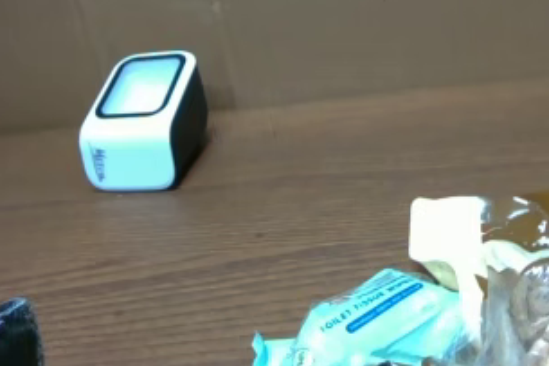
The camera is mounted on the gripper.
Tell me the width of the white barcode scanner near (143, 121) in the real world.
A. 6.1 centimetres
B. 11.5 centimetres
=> B. 11.5 centimetres
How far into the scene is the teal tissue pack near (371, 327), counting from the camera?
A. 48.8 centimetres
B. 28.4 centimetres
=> B. 28.4 centimetres
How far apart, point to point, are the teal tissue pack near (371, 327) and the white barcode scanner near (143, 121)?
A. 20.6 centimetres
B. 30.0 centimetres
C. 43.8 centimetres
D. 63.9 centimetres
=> B. 30.0 centimetres
